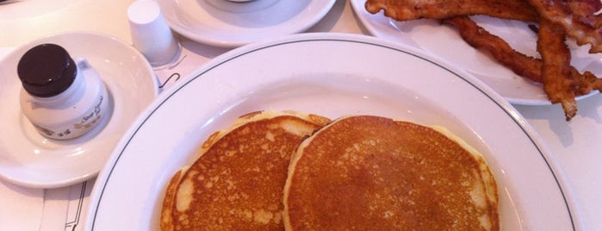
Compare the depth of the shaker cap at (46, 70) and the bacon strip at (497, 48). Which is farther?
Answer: The bacon strip
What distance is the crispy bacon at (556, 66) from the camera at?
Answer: Roughly 469 millimetres
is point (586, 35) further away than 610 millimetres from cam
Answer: No
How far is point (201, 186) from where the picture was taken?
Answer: Roughly 420 millimetres
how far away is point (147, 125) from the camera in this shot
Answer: Roughly 431 millimetres
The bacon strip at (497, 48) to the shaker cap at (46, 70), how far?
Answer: Roughly 317 millimetres
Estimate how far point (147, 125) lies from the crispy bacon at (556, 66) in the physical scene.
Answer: Roughly 290 millimetres
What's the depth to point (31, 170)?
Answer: Roughly 442 millimetres
